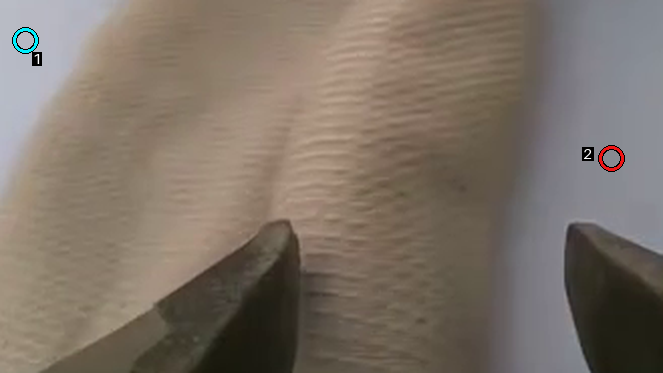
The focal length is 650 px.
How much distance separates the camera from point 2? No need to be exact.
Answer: Roughly 168mm from the viewpoint.
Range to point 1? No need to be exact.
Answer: The camera is 291mm from point 1.
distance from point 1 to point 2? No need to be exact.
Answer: Roughly 248mm in a straight line.
